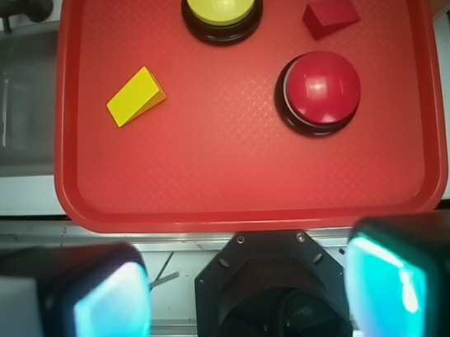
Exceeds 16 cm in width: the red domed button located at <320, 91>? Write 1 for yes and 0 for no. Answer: 0
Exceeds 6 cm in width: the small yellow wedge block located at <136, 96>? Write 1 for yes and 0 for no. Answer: 0
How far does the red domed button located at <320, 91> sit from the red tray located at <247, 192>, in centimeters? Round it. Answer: 12 cm
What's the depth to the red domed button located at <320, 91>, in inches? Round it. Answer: 10 in
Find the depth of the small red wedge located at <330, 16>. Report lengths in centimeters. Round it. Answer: 28 cm
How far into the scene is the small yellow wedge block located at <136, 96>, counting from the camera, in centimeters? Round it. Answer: 27 cm
